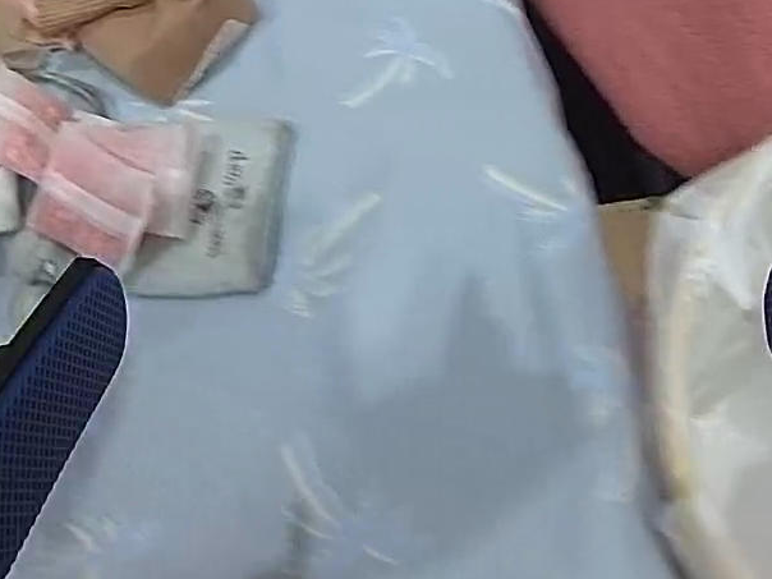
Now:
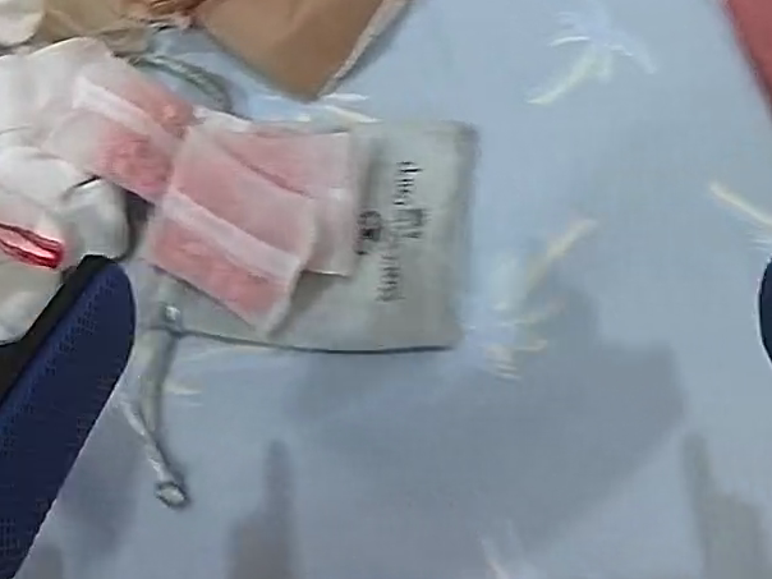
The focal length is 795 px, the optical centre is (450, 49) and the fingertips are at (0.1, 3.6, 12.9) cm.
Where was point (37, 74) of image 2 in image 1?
out of view
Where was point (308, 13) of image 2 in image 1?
[160, 34]
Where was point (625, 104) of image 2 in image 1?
[420, 103]
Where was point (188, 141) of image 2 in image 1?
[62, 133]
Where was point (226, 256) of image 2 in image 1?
[87, 220]
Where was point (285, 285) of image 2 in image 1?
[131, 243]
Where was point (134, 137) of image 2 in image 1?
[23, 132]
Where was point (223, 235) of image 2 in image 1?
[86, 205]
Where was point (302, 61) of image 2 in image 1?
[157, 73]
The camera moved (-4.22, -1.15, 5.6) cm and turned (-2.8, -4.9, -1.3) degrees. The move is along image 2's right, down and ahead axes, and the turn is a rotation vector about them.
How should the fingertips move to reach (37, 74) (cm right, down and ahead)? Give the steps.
In image 1: out of view, so can't triangulate
Estimated depth ~ 21.5 cm
Right of the camera ~ -12.4 cm
Down from the camera ~ 0.8 cm
From the fingertips = (right, down, depth) - fingertips = (-12.4, 0.8, 21.5) - (0.1, 3.6, 12.9) = (-12.5, -2.8, 8.6) cm
Is that point where the fingertips would close? no
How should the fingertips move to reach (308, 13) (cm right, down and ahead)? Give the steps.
In image 1: (160, 34)
Lens distortion: too large to triangulate
Estimated depth ~ 24.4 cm
Right of the camera = (x - centre x) * depth / focal length = (308 - 450) * 24.4 / 795 = -4.4 cm
Down from the camera = (y - centre y) * depth / focal length = (13 - 49) * 24.4 / 795 = -1.1 cm
From the fingertips = (right, down, depth) - fingertips = (-4.4, -1.1, 24.4) - (0.1, 3.6, 12.9) = (-4.5, -4.7, 11.5) cm
Is that point where the fingertips would close? no
